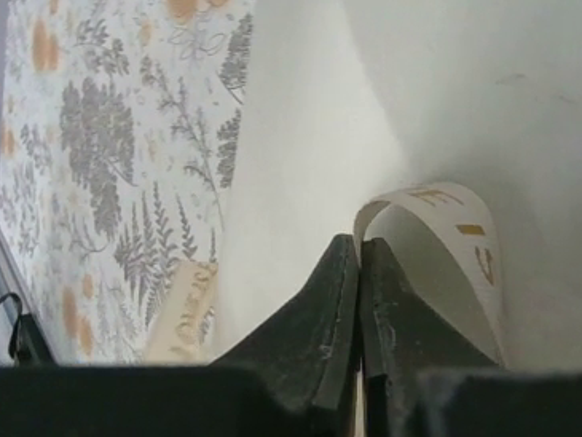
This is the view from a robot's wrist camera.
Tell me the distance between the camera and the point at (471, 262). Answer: 12.1 cm
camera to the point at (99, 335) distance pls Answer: 50.2 cm
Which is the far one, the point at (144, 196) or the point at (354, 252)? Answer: the point at (144, 196)
